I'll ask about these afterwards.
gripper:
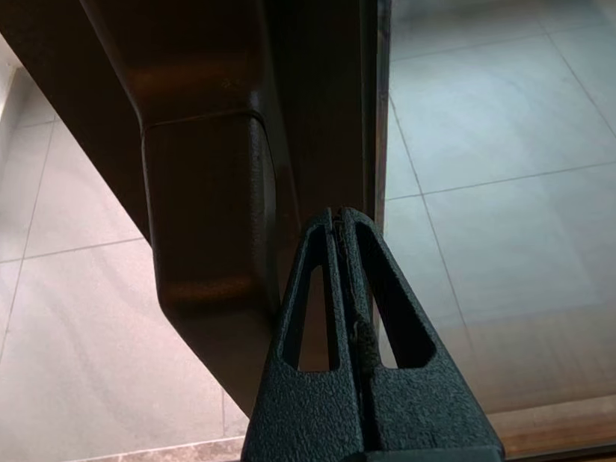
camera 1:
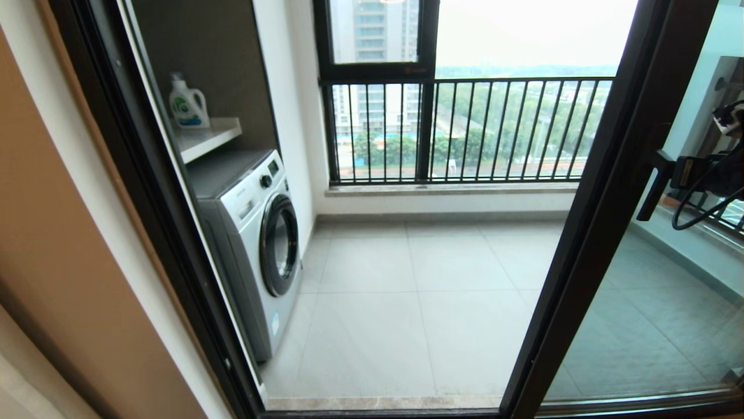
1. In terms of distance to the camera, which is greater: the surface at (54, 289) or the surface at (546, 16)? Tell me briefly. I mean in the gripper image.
The surface at (546, 16), I'd say.
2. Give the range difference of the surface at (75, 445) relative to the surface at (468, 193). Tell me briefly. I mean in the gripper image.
Depth difference is -19 cm.
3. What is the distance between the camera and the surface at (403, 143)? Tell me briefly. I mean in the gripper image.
Estimated at 142 cm.
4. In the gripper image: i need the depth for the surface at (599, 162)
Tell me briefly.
Close to 135 cm.
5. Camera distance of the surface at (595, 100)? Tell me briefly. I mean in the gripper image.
I'd estimate 145 cm.
